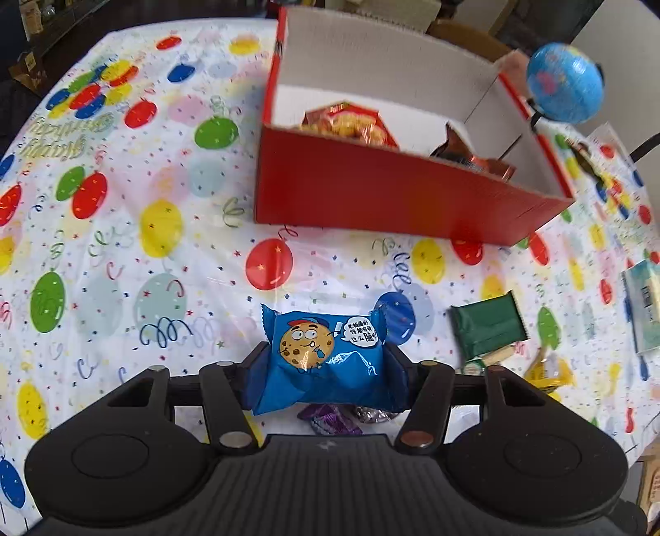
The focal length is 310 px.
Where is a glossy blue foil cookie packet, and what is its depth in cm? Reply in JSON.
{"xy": [324, 358], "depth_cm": 13.0}
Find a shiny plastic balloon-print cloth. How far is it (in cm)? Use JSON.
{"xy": [136, 259], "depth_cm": 20.8}
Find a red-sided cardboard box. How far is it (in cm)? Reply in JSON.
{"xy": [423, 82], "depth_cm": 31.3}
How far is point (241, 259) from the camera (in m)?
0.228
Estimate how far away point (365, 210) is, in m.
0.227
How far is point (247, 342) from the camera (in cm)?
20.8
